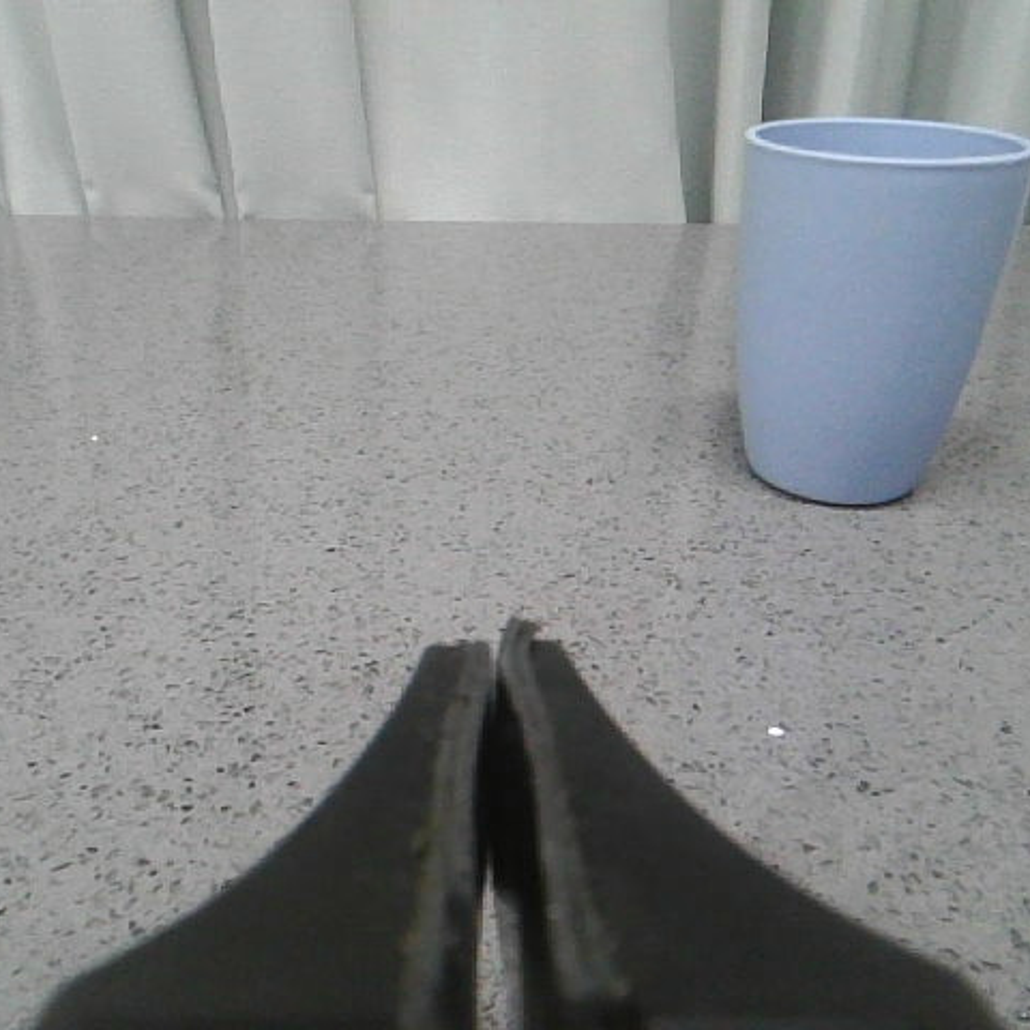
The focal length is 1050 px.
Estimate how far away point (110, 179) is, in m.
0.660
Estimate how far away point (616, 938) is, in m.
0.064
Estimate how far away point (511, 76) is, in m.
0.634
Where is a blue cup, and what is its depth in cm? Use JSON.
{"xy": [876, 312], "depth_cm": 28.7}
